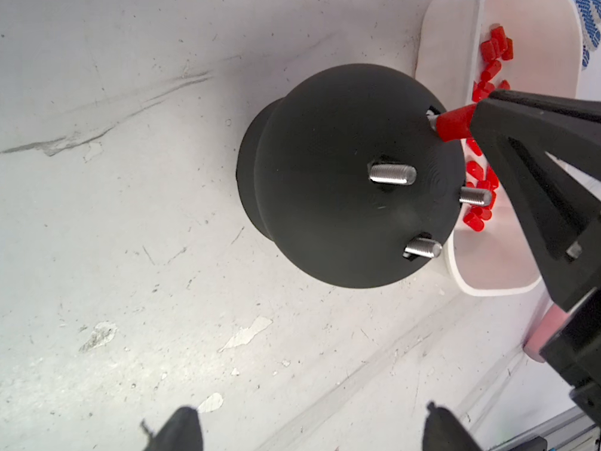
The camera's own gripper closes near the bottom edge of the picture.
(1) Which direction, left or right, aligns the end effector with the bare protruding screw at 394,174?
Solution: right
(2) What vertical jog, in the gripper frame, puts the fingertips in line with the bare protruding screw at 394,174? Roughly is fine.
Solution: 2 cm up
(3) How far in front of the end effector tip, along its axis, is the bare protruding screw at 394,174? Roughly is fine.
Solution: 10 cm
